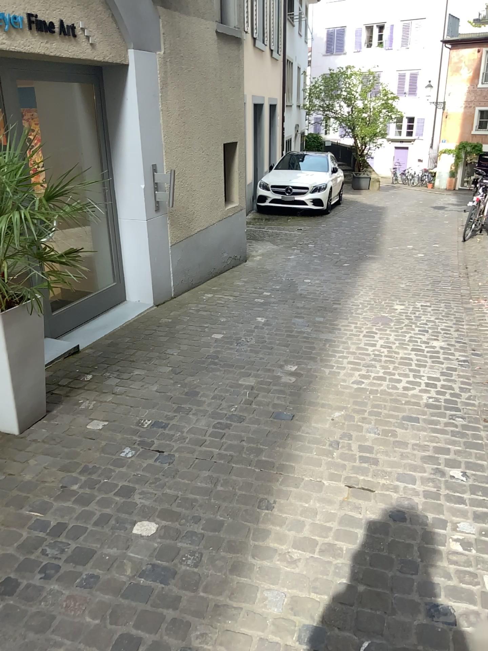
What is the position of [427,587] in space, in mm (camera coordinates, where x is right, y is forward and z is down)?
(659, 1936, 963)

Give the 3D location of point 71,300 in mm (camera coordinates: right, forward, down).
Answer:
(-1402, 4414, -149)

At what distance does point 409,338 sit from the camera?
14.4ft

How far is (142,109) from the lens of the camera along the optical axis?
4598 millimetres

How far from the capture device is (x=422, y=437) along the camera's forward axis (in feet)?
9.59

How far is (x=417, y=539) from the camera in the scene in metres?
2.16

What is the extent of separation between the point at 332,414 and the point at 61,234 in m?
2.07

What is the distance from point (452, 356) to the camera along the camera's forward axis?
4.05 m

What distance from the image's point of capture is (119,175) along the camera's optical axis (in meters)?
4.62

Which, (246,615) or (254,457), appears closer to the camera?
(246,615)

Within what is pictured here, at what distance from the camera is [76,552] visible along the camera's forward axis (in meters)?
2.07

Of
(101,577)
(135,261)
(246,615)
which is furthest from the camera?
(135,261)

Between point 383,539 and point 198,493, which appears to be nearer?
point 383,539

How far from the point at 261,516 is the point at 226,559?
0.29 m

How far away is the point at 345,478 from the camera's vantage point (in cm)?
256

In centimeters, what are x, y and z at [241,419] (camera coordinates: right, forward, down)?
(-1, 309, 58)

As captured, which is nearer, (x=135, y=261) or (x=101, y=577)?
(x=101, y=577)

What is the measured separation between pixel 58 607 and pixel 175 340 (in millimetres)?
2575

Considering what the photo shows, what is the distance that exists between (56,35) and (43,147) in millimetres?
1246

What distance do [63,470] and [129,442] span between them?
1.23 feet

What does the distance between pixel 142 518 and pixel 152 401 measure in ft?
3.55

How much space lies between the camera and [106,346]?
4.17m

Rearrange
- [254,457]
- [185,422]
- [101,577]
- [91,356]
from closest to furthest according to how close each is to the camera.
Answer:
[101,577], [254,457], [185,422], [91,356]
